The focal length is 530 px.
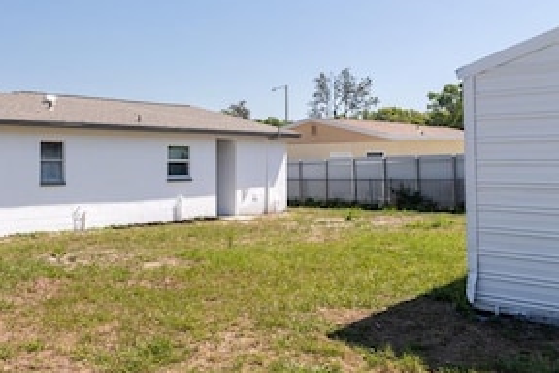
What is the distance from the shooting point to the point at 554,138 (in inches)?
262

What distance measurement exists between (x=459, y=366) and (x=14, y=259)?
684cm

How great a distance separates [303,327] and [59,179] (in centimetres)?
852

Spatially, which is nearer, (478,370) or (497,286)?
(478,370)

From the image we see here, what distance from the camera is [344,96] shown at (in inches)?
3159

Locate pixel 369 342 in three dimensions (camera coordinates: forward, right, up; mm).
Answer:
(5622, 764, -1449)

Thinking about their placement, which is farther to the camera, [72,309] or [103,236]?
[103,236]

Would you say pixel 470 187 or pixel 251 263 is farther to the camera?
pixel 251 263

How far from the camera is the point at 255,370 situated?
15.3ft

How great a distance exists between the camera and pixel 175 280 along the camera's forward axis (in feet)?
25.4

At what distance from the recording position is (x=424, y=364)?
5162mm

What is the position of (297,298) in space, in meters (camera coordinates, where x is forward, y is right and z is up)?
(7.06, 0.14, -1.36)

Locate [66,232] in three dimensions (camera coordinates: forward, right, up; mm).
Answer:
(12166, -5118, -1148)

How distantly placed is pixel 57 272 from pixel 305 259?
13.6 feet

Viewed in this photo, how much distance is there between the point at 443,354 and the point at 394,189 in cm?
1486

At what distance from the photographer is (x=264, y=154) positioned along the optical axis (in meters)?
18.1

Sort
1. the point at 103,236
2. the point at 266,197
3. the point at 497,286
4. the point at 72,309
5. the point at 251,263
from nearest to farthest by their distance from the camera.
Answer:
the point at 72,309, the point at 497,286, the point at 251,263, the point at 103,236, the point at 266,197

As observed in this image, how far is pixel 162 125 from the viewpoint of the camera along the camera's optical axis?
14181 millimetres

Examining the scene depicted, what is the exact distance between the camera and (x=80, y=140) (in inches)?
493

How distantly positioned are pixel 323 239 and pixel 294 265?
297cm

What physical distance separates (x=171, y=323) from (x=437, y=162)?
15.2 m

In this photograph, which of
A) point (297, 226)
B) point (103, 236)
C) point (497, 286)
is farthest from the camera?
point (297, 226)

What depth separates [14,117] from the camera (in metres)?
10.8
